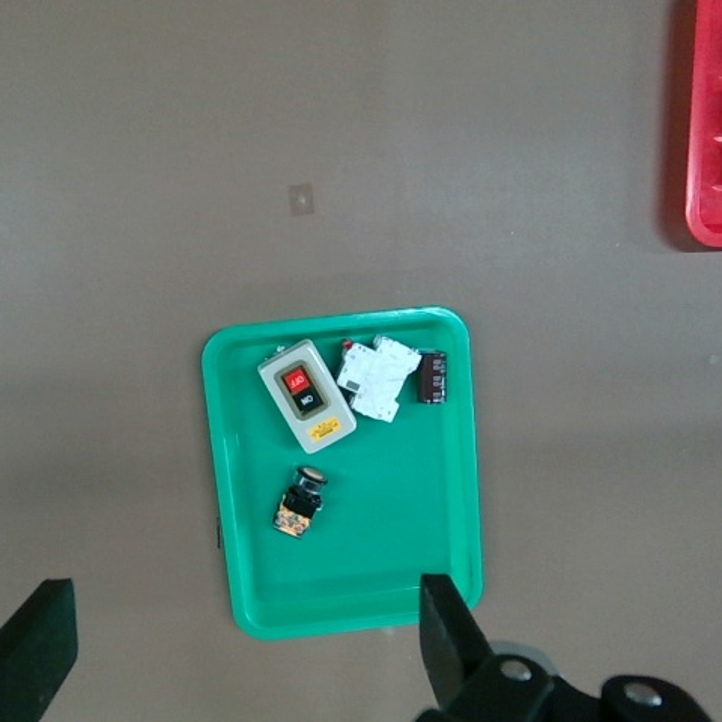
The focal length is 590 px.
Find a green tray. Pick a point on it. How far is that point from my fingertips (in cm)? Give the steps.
Where the fingertips would meet: at (251, 588), depth ≈ 16.4 cm
Green tray: at (397, 519), depth ≈ 62.3 cm
Forward = object depth - fingertip depth = 62.3 - 16.4 = 45.9 cm
Right of the fingertips ≈ 12.8 cm
Down from the fingertips ≈ 10.1 cm
Total distance = sqrt(forward^2 + right^2 + down^2) = sqrt(45.9^2 + 12.8^2 + 10.1^2) = 48.7 cm
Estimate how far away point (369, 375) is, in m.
0.567
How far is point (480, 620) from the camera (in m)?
0.645
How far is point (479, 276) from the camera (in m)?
0.592
